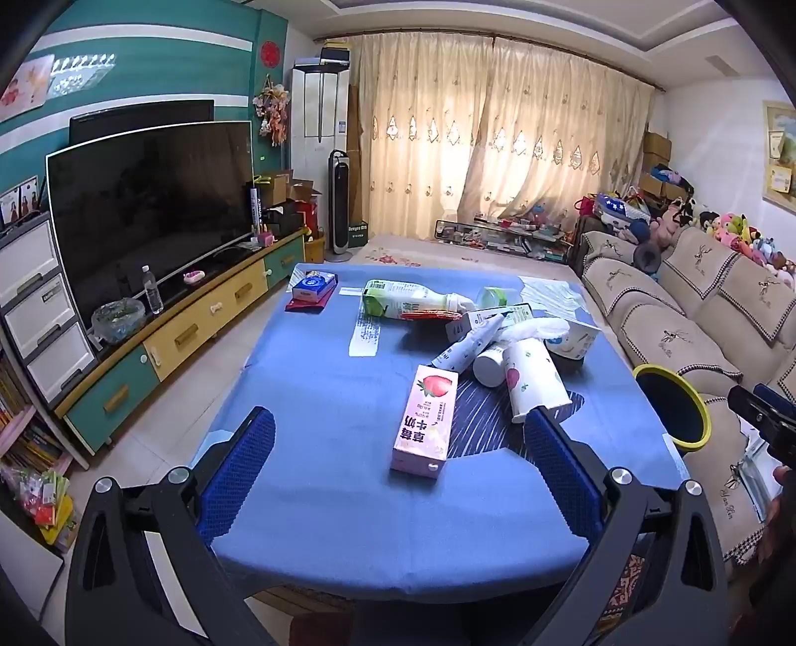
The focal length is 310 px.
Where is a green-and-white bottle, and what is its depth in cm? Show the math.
Pixel: (408, 298)
Endpoints: (363, 296), (475, 308)
Size in the image = √((475 - 363)² + (308 - 296)²) = 113 px
Physical size ≈ 18.8 cm
Distance = focal length × physical size / size in the image = 310 × 18.8 / 113 = 51.6 cm
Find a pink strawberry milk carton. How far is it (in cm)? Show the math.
Pixel: (426, 420)
Endpoints: (403, 415), (451, 427)
Size in the image = √((451 - 403)² + (427 - 415)²) = 49 px
Physical size ≈ 4.8 cm
Distance = focal length × physical size / size in the image = 310 × 4.8 / 49 = 30.4 cm
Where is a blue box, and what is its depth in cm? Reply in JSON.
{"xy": [314, 286], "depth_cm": 52.6}
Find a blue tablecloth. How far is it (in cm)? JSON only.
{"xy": [324, 398], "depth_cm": 35.2}
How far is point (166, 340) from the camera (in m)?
1.137
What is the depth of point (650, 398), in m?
0.494
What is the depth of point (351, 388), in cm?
36.9
